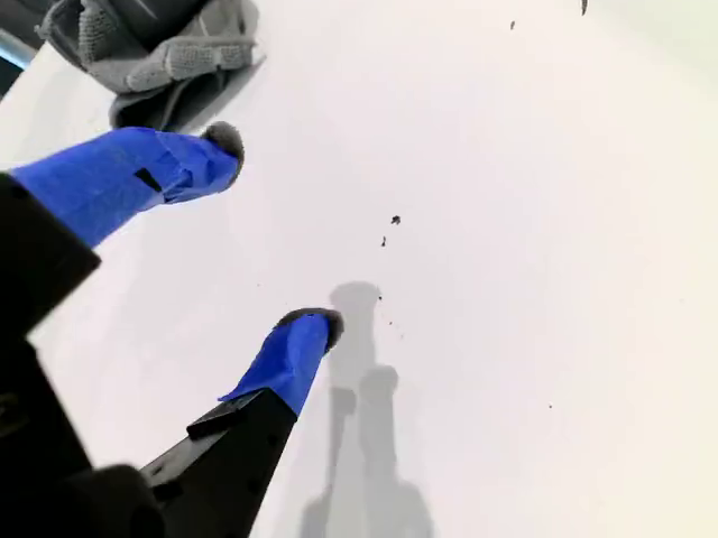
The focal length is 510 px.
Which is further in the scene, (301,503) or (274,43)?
(274,43)

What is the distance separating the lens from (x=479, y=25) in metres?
0.178

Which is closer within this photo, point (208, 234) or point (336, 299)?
point (336, 299)

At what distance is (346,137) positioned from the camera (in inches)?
7.90

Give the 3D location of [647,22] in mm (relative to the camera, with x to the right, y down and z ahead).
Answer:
(77, -67, 138)

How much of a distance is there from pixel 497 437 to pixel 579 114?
0.091 metres

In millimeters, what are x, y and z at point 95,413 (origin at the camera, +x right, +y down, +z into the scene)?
(-122, 66, 234)

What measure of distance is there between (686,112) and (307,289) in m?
0.123

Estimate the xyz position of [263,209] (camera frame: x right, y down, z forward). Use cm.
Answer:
(-4.2, -2.5, 21.5)

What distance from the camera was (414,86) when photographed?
0.188 m

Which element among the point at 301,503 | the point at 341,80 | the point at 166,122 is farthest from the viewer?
the point at 166,122

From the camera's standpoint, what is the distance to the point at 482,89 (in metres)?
0.167

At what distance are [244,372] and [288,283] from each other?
3.7cm

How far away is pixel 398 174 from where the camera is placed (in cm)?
17.7

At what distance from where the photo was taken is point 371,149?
0.189 meters

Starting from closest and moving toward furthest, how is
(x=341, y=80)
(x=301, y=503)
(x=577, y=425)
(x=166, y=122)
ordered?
(x=577, y=425) < (x=301, y=503) < (x=341, y=80) < (x=166, y=122)

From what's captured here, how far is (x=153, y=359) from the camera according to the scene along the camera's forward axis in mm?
222

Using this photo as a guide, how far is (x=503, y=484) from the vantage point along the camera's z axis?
0.122 m

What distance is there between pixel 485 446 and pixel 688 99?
99 mm

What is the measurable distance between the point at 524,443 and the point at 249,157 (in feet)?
0.569

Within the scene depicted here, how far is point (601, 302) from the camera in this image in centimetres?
12.2

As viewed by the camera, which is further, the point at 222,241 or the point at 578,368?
the point at 222,241

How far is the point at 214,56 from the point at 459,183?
0.540 ft
